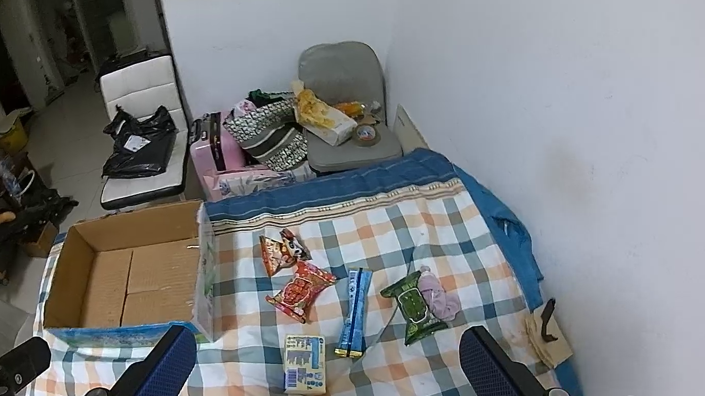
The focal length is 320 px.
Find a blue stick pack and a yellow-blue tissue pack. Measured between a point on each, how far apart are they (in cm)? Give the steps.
Blue stick pack: pixel (356, 312), depth ≈ 52.8 cm
Yellow-blue tissue pack: pixel (306, 363), depth ≈ 45.6 cm
Difference across the image ≈ 10.4 cm
Depth difference = 52.8 - 45.6 = 7.2 cm
Distance = sqrt(difference across the image^2 + depth difference^2) = sqrt(10.4^2 + 7.2^2) = 12.6 cm
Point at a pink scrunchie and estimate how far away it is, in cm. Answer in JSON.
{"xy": [438, 297], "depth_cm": 54.0}
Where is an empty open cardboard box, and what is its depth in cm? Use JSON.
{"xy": [125, 279], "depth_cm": 57.2}
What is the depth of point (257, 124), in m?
1.189
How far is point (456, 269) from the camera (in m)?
0.591
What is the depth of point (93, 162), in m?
1.972
